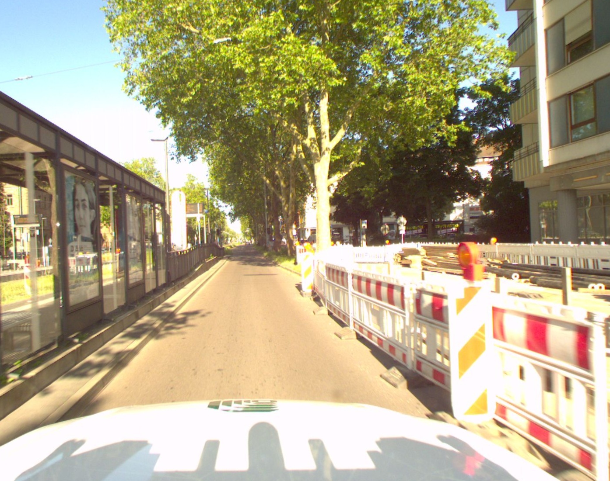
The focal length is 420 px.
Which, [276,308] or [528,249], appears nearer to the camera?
[276,308]

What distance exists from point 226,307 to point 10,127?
6585mm

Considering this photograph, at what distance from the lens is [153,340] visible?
20.9 feet

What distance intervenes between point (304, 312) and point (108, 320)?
4.13m

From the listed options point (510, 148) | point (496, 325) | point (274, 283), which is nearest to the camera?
point (496, 325)

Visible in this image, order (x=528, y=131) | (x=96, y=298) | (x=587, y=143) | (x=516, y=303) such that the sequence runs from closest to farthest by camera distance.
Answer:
(x=96, y=298), (x=516, y=303), (x=587, y=143), (x=528, y=131)

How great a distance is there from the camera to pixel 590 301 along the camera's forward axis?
35.9 ft

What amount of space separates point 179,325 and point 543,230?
21080 millimetres

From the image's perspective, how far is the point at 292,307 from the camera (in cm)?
975

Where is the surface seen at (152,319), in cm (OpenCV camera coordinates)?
(-290, 147, 762)

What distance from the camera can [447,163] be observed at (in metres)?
38.4

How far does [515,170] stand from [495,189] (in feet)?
87.4

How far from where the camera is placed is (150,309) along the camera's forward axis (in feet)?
28.2

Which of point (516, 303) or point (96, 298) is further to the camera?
point (516, 303)

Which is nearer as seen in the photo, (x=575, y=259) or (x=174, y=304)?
(x=174, y=304)

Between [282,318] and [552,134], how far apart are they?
14714 mm

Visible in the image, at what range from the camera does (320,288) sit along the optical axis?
415 inches

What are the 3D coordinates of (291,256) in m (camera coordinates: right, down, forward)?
(-1.09, 1.03, 28.02)

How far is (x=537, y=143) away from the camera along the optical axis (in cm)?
2033

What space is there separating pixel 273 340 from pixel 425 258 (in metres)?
17.9

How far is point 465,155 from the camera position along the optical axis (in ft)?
116

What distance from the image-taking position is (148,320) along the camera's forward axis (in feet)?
24.4

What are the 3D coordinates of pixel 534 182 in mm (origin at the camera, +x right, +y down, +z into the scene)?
(11224, -2878, 23652)
